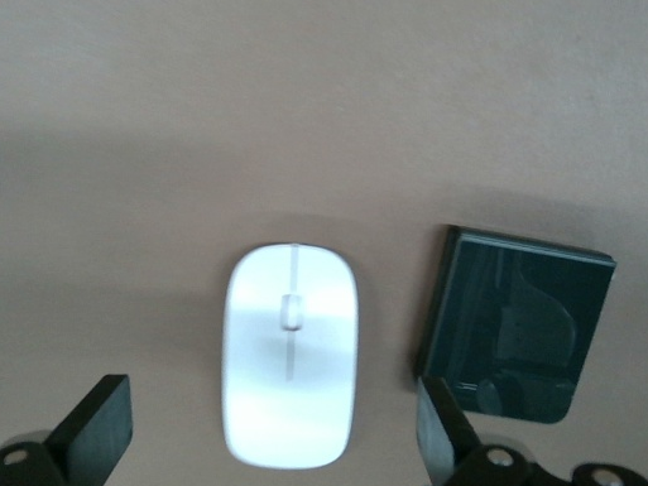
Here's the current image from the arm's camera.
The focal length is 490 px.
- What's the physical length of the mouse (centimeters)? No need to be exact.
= 10
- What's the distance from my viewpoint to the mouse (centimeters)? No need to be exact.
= 21
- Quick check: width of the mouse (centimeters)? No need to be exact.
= 6
